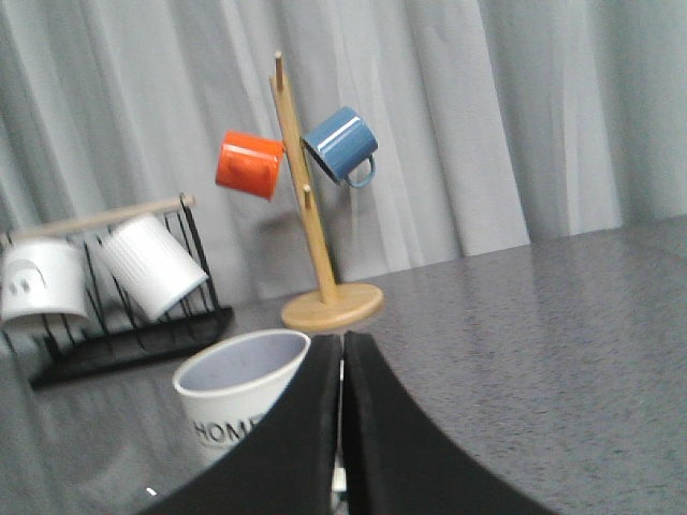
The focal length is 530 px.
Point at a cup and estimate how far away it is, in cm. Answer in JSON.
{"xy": [234, 394], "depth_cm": 28.0}
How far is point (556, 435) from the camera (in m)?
0.342
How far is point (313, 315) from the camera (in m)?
0.644
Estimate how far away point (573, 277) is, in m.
0.606
